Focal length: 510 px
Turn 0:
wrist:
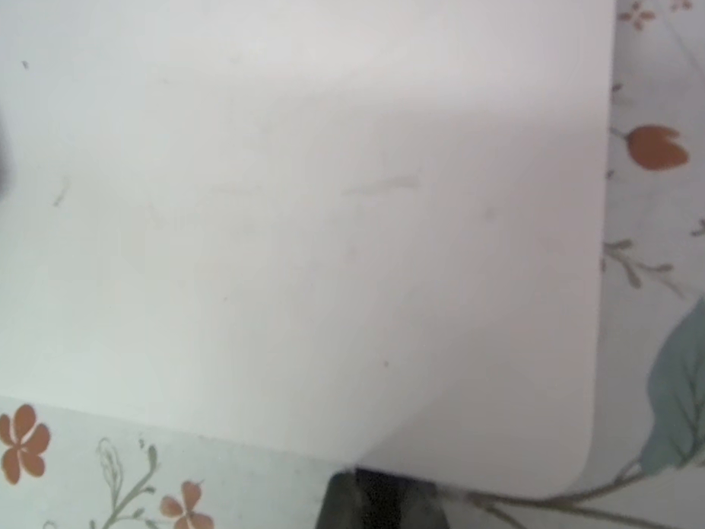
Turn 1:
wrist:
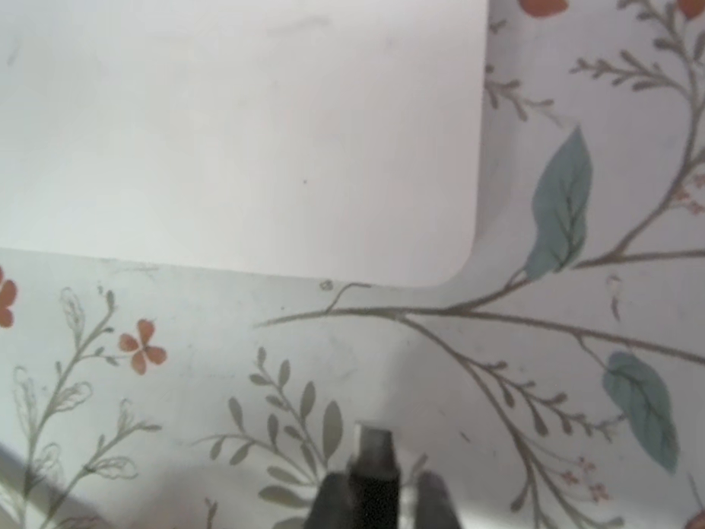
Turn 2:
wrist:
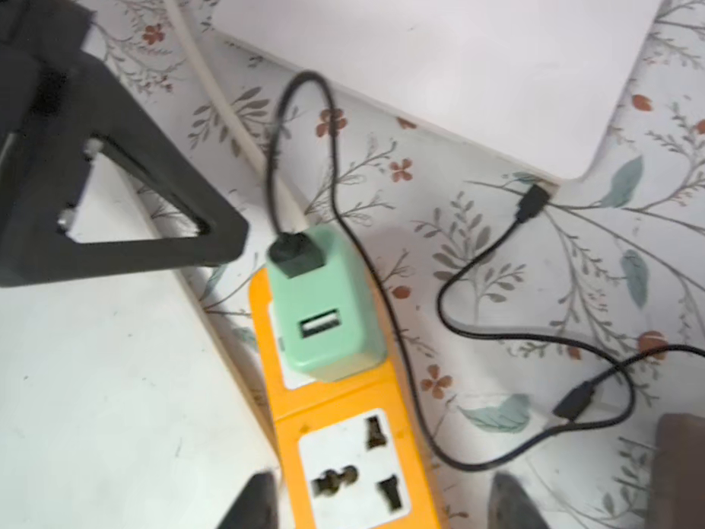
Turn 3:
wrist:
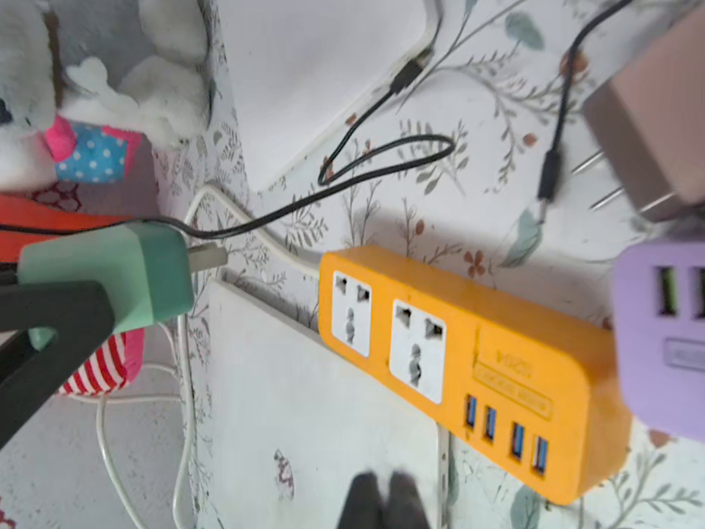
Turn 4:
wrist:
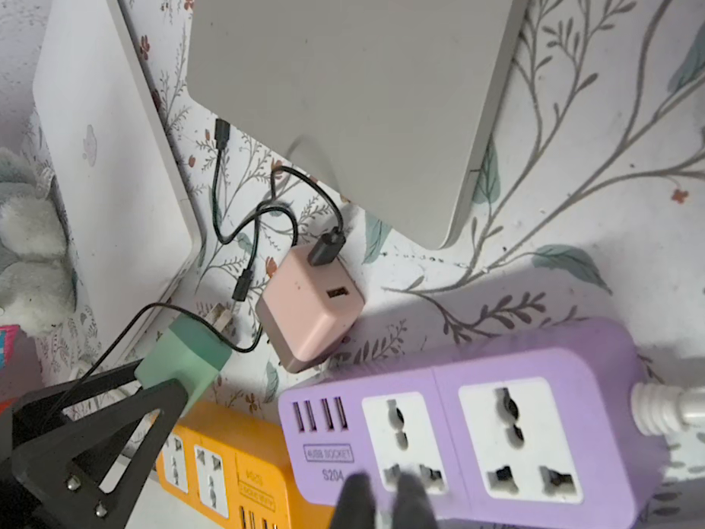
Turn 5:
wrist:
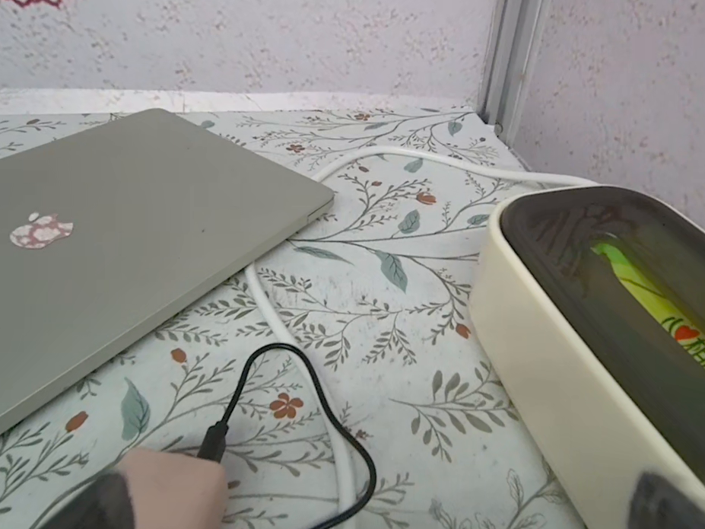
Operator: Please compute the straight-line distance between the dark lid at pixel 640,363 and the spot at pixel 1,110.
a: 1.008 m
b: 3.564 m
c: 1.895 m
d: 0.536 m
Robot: d
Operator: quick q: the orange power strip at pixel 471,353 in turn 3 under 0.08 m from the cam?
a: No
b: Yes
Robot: a
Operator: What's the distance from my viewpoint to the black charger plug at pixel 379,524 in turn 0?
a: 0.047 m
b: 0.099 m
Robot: b
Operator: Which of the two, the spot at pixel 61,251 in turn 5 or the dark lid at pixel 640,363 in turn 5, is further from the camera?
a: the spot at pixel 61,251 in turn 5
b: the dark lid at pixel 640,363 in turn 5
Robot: a
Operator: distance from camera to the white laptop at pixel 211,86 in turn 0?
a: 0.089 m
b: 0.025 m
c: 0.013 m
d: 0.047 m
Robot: a
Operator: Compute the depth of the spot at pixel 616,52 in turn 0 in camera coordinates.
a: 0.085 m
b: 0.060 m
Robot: a
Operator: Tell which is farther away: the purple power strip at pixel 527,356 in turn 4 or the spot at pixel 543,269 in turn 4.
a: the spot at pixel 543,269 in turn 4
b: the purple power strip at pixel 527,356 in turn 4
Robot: a
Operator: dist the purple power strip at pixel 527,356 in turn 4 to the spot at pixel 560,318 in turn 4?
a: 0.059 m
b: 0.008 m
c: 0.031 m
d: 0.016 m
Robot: c
